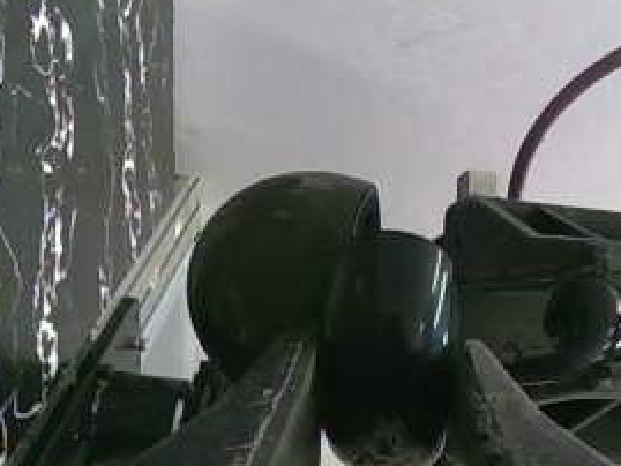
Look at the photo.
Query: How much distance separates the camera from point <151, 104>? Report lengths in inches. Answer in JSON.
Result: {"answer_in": 26.9}
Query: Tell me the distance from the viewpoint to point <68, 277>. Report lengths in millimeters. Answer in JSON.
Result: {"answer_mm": 546}
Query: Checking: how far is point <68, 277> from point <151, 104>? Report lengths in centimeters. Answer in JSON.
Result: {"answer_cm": 18.5}
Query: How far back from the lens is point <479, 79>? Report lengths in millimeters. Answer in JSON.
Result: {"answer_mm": 739}
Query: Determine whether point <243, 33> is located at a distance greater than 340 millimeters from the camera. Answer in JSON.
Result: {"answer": true}
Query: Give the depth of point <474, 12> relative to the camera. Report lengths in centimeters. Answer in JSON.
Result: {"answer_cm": 71.3}
